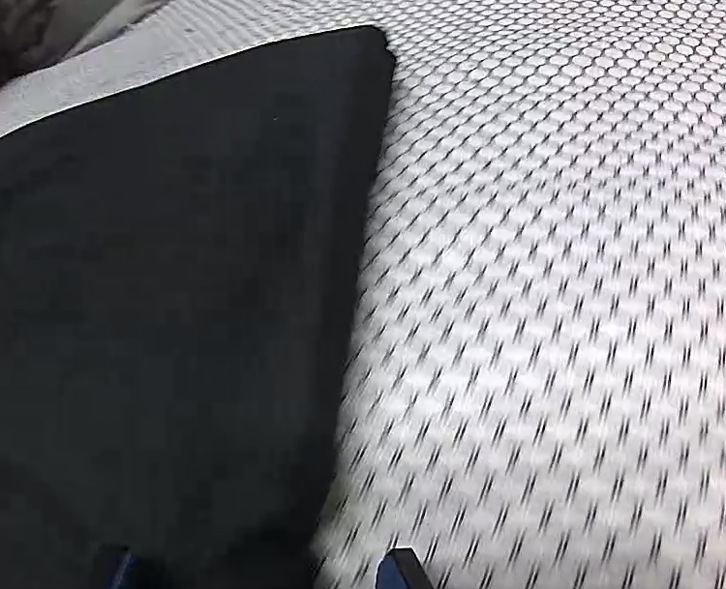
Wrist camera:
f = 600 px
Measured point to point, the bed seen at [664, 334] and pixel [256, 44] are 313 mm apart.
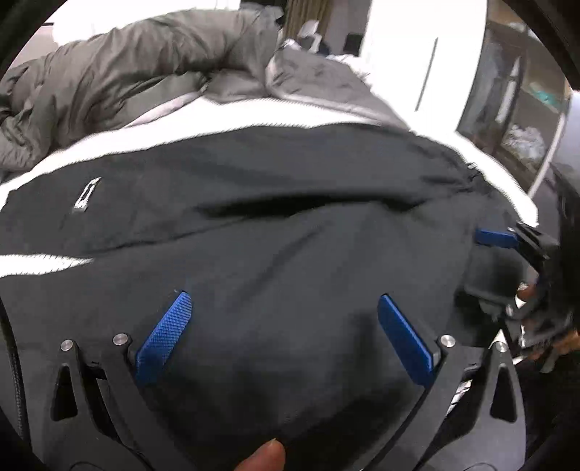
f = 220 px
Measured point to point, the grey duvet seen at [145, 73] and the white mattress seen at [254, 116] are 357 mm apart.
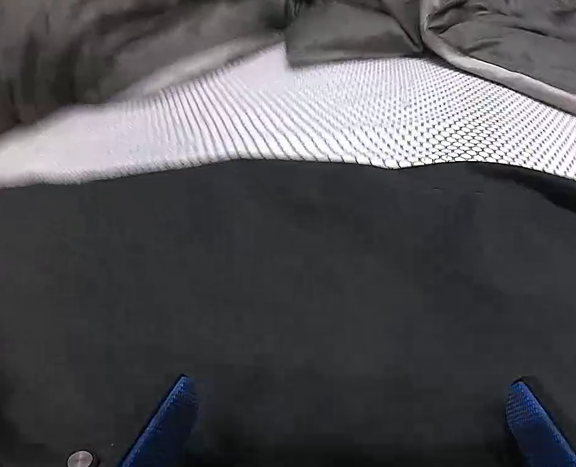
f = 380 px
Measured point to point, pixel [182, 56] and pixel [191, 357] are 482 mm apart.
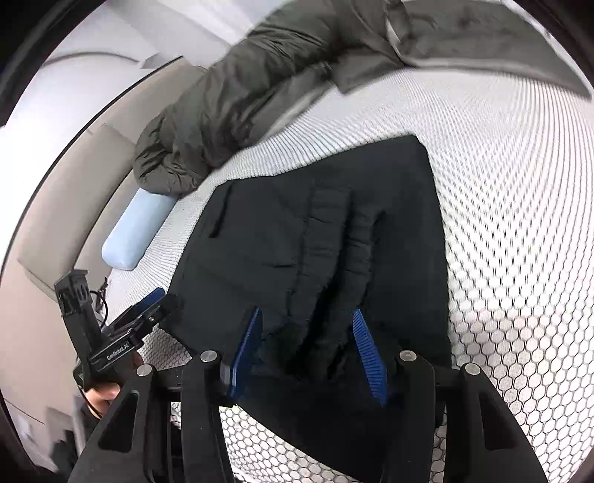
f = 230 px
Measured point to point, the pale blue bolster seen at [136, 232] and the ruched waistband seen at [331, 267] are 806 mm apart.
